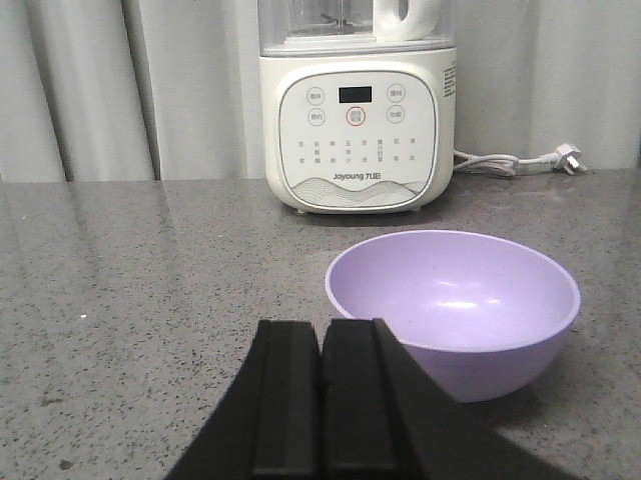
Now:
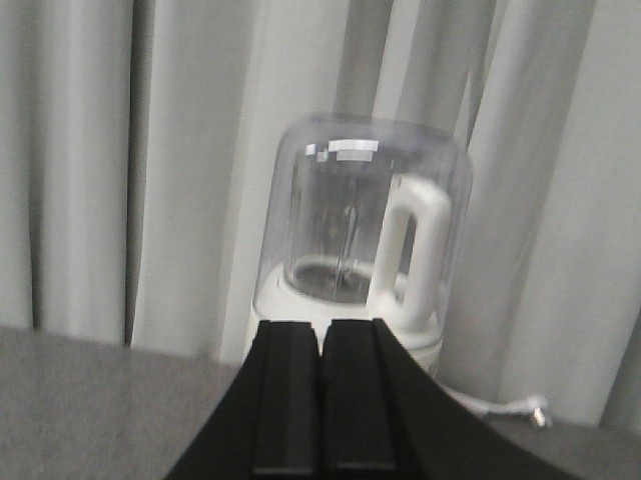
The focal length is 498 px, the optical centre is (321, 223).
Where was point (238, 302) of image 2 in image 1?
[254, 112]
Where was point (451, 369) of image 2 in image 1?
[476, 139]
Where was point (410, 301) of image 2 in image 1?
[413, 6]
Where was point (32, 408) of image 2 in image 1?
[76, 221]
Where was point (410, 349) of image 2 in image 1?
[421, 49]
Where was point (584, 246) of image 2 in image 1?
out of view
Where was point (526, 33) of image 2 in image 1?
out of view
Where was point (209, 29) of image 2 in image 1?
out of view
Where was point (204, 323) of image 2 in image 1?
[226, 145]
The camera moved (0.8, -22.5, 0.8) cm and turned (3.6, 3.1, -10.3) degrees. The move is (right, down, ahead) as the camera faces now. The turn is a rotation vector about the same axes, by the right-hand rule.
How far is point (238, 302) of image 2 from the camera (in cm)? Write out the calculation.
Same point in image 1: (254, 112)
Lens distortion: small
With the camera's turn undone = (254, 112) rotated by (-3.6, -3.1, 10.3) degrees = (246, 131)
Shift in y = 131 - 302 = -171 px
Pixels from centre = 131 - 223 = -92 px
Depth = (focal length * move down - pixels from centre * move ahead) / shift = (498 * (-22.5) - (-92) * 0.8) / (-171) = (-11205 - (-73.6)) / (-171) = -11131.4 / (-171) = 65.1 cm
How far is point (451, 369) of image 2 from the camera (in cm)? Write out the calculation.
Same point in image 1: (476, 139)
Lens distortion: small
With the camera's turn undone = (476, 139) rotated by (-3.6, -3.1, 10.3) degrees = (455, 198)
Shift in y = 198 - 369 = -171 px
Pixels from centre = 198 - 223 = -25 px
Depth = (focal length * move down - pixels from centre * move ahead) / shift = (498 * (-22.5) - (-25) * 0.8) / (-171) = (-11205 - (-20)) / (-171) = -11185 / (-171) = 65.4 cm
